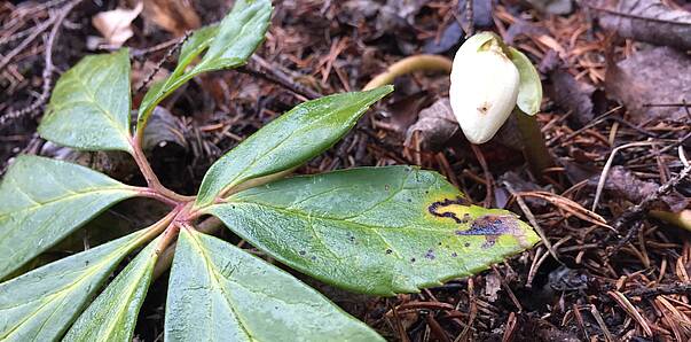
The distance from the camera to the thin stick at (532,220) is 25.0 cm.
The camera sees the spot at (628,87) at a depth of 29.3 cm.
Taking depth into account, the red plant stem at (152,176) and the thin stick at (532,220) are 10.3 cm apart.
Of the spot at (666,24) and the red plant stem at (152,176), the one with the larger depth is the spot at (666,24).
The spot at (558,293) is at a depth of 24.1 cm.
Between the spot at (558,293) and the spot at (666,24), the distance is 10.7 cm.
